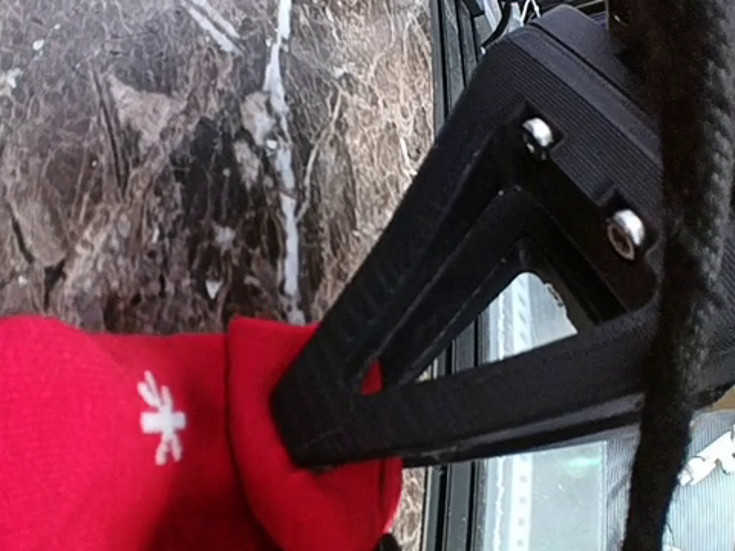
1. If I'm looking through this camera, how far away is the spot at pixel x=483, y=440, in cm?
7.5
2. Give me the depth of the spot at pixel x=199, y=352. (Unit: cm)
7.9
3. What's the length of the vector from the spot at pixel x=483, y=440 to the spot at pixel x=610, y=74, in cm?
6.1
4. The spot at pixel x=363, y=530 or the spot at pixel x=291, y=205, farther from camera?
spot at pixel x=291, y=205
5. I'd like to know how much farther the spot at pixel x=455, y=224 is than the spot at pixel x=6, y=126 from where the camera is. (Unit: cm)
2.2
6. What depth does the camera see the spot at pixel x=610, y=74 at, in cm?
7.5
